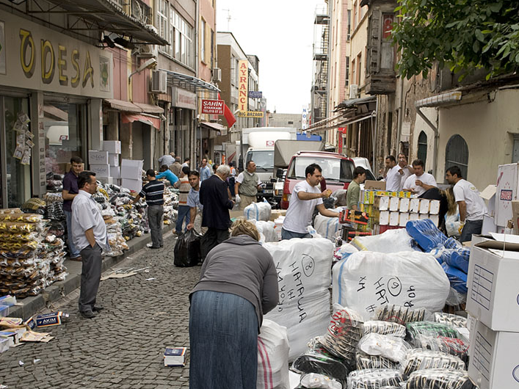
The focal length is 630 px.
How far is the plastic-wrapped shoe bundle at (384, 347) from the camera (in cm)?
423.8
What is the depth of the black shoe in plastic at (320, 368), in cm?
431.6
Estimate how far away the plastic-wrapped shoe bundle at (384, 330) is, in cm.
459.0
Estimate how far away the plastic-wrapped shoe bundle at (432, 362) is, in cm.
389.5
